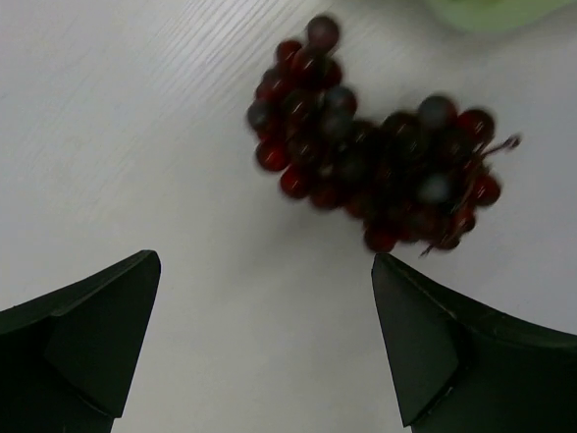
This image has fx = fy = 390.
### Estimate depth: the spot at pixel (127, 338). Answer in meters. Tell me briefly.
The camera is 0.118 m from the spot at pixel (127, 338).

### Work out which of the spot at pixel (215, 222) and the spot at pixel (575, 398) is closer to the camera. Tell me briefly.
The spot at pixel (575, 398) is nearer the lens.

### What's the 3D distance the spot at pixel (541, 247) to the spot at pixel (403, 135) (meters)? Tell me briefly.
roughly 0.151 m

### hey which is further back, the spot at pixel (541, 247) or the spot at pixel (284, 187)
Tell me briefly.
The more distant is the spot at pixel (541, 247).

### Checking: how far is the spot at pixel (283, 143) from my camera right now (meters)? Tell me briefly.
Roughly 0.216 m.

### How far does the camera sit from the spot at pixel (403, 135) (meters)? Tell me briefly.
Close to 0.205 m.

